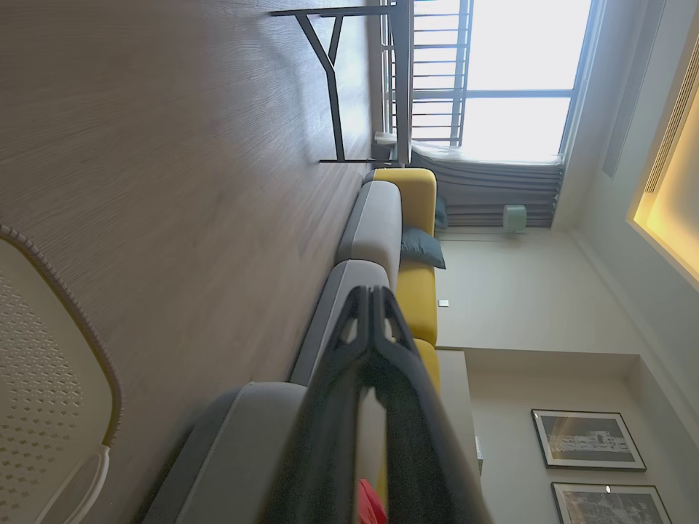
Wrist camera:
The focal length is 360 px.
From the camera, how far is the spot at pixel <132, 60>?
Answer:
2.1 feet
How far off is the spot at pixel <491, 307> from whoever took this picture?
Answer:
9.1 feet
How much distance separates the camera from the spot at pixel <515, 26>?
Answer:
10.2 feet
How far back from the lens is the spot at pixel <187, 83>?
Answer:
2.6 feet
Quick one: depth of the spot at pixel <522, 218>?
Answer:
11.5 feet
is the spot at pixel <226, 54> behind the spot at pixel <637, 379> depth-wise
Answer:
no
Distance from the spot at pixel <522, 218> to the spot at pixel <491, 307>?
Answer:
4.1 feet
